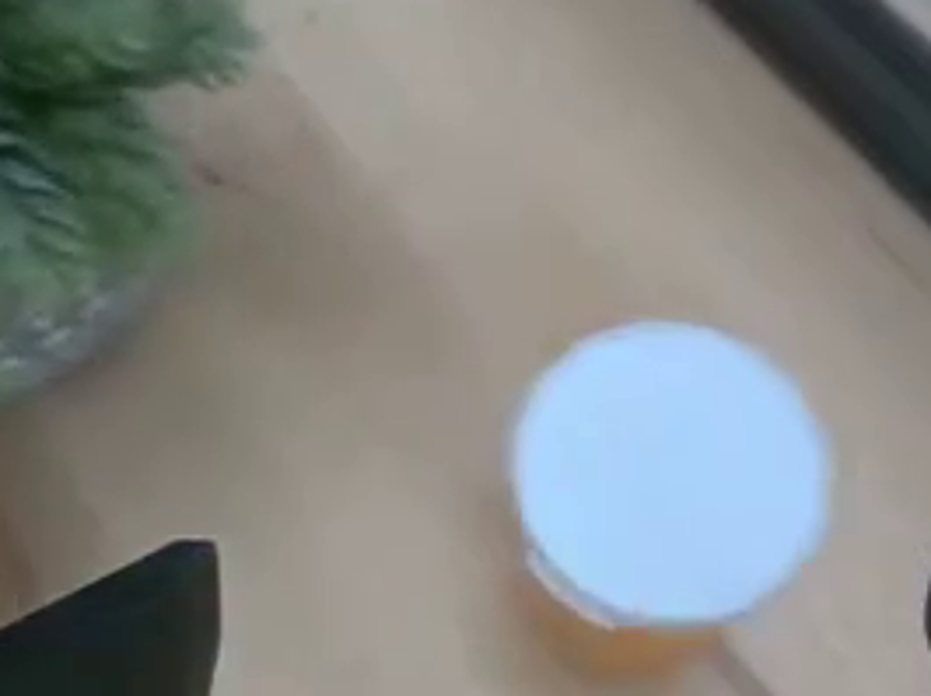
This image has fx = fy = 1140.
The gripper's maximum opening is 0.018 metres. Is the white cap at (x=670, y=463) narrow enough to go between the fingers? Yes or no?
no
Which way sideways should the white cap at (x=670, y=463) move so that it sits halfway across the photo horizontally?
left
